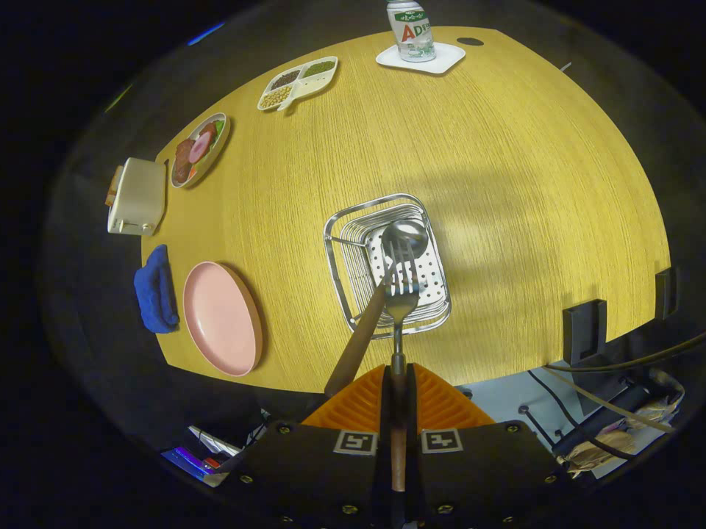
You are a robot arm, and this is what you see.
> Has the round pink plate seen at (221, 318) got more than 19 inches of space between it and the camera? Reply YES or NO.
NO.
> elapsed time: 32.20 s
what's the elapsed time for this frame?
32.20 s
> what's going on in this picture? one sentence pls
A wrist camera view shows a gripper with a fork above a wire basket, with a toaster, dishes of food, a pink plate and a blue cloth around the table.
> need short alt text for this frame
A robot gripper holds a fork over a metal basket on a wooden table.
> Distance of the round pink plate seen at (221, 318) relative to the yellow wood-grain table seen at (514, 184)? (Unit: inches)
18.3 inches.
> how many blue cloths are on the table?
Just one
